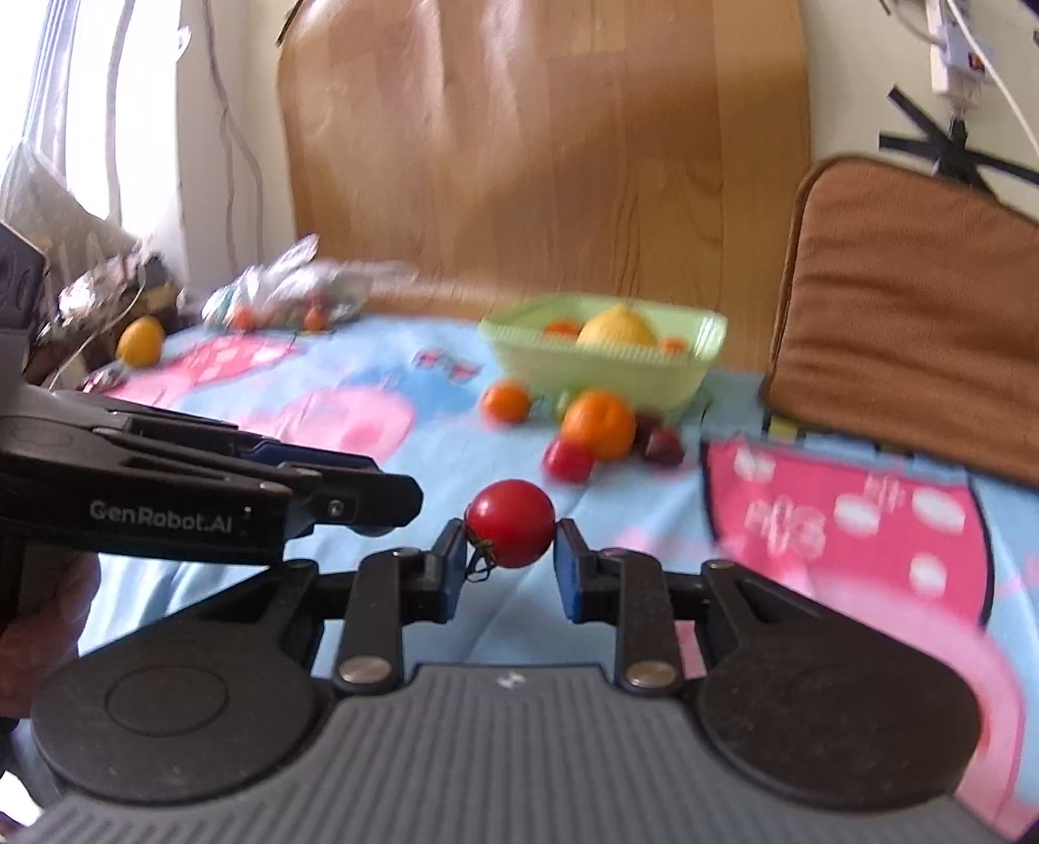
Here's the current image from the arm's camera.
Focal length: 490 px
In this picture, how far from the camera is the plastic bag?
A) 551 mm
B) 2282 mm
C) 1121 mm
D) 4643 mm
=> A) 551 mm
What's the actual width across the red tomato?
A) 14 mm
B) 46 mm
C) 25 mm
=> C) 25 mm
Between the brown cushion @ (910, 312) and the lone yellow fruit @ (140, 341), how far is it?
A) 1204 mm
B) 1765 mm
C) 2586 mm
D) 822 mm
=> D) 822 mm
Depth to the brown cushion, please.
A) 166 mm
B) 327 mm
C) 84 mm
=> B) 327 mm
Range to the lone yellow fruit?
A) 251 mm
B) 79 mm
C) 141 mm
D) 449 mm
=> D) 449 mm
